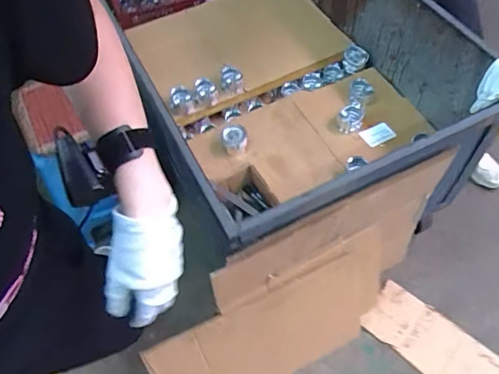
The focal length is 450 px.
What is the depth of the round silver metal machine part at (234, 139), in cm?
128.3
